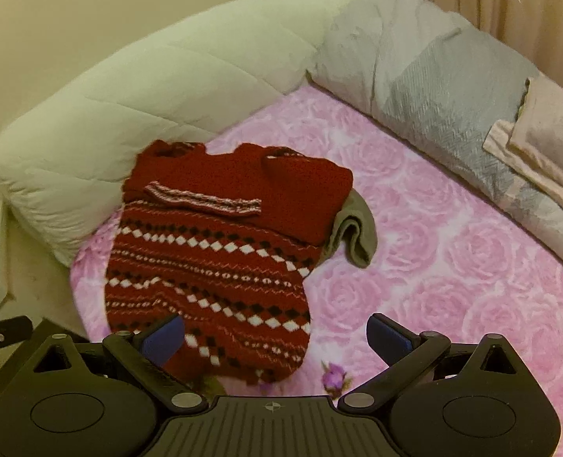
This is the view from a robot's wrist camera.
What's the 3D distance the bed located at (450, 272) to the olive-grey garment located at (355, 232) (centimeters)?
approximately 16.7 cm

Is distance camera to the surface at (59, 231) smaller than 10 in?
nope

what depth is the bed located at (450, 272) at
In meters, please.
approximately 0.399 m

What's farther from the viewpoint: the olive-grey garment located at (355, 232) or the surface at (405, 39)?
the surface at (405, 39)

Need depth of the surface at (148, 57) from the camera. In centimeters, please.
approximately 49.8 cm

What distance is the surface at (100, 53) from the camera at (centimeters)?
approximately 51.5 cm

